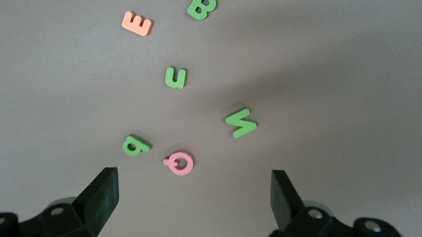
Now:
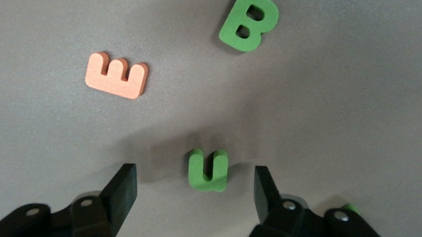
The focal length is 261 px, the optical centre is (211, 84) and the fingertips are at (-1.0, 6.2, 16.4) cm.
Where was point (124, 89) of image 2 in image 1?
[139, 30]
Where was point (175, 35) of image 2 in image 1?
[167, 8]
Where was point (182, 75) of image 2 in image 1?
[168, 27]
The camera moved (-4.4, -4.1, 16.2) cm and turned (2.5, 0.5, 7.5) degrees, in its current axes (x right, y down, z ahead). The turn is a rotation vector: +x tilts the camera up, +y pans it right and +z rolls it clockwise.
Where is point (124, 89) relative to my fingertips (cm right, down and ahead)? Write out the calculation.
In image 1: (139, 30)
Lens distortion: small
With the camera's turn undone = (139, 30) rotated by (-2.5, -0.5, -7.5) degrees = (131, 52)
Disparity in y = 52 - 89 = -37 px
Pixels from centre = 52 - 84 = -32 px
Depth = (focal length * move down - pixels from centre * move ahead) / disparity = (261 * (-4.1) - (-32) * 16.2) / (-37) = (-1070.1 - (-518.4)) / (-37) = -551.7 / (-37) = 14.9 cm
Right of the camera = (x - centre x) * depth / focal length = (124 - 211) * 14.9 / 261 = -5.0 cm
Down from the camera = (y - centre y) * depth / focal length = (89 - 84) * 14.9 / 261 = 0.3 cm
From the fingertips = (right, down, depth) - fingertips = (-5.0, 0.3, 14.9) - (-1.0, 6.2, 16.4) = (-4.0, -5.9, -1.5) cm
Between the fingers? no
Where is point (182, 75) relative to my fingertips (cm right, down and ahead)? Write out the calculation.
In image 1: (168, 27)
Lens distortion: small
With the camera's turn undone = (168, 27) rotated by (-2.5, -0.5, -7.5) degrees = (160, 45)
Disparity in y = 45 - 75 = -30 px
Pixels from centre = 45 - 84 = -39 px
Depth = (focal length * move down - pixels from centre * move ahead) / disparity = (261 * (-4.1) - (-39) * 16.2) / (-30) = (-1070.1 - (-631.8)) / (-30) = -438.3 / (-30) = 14.6 cm
Right of the camera = (x - centre x) * depth / focal length = (182 - 211) * 14.6 / 261 = -1.6 cm
Down from the camera = (y - centre y) * depth / focal length = (75 - 84) * 14.6 / 261 = -0.5 cm
From the fingertips = (right, down, depth) - fingertips = (-1.6, -0.5, 14.6) - (-1.0, 6.2, 16.4) = (-0.6, -6.7, -1.8) cm
Between the fingers? no
